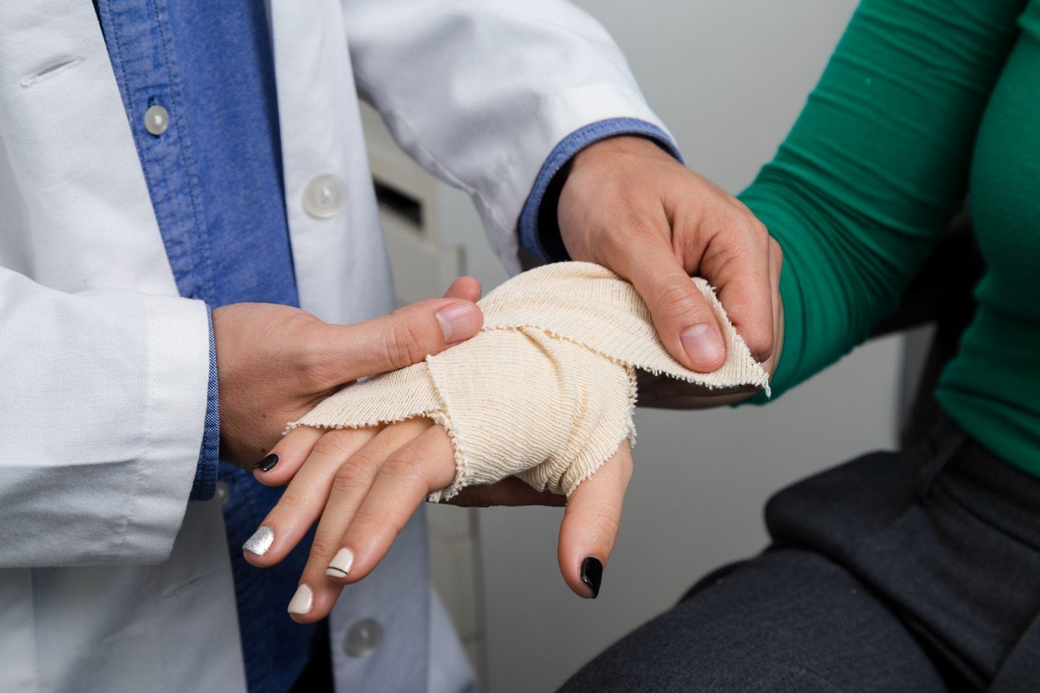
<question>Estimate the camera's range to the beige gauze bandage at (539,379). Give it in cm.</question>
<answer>58.6 cm.</answer>
